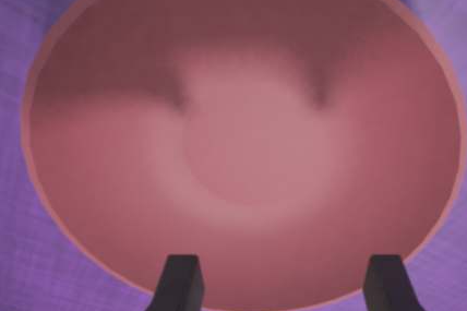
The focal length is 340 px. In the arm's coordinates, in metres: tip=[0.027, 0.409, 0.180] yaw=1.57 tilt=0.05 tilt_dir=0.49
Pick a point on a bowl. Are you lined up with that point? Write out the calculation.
Bowl: at (244, 138)
Going straight down, the gripper lands at: (278, 148)
Offset right in the image ≈ -0.017 m
Offset up in the image ≈ 0.007 m
Image right, in the arm's axes = (cos(yaw), sin(yaw)) = (cos(1.57), sin(1.57)) = (0.001, 1.000)
Image up, in the arm's axes = (-sin(yaw), cos(yaw)) = (-1.000, 0.001)
Move = offset right × image right + offset up × image up = -0.017 × (0.001, 1.000) + 0.007 × (-1.000, 0.001) = (-0.007, -0.017) m
Goal = tip + move = (0.027, 0.409) + (-0.007, -0.017) = (0.020, 0.392) m
Distance to move = √((-0.007)² + (-0.017)²) = 0.018 m
Lined up (within 0.02 m)? 0.018 < 0.02, so yes
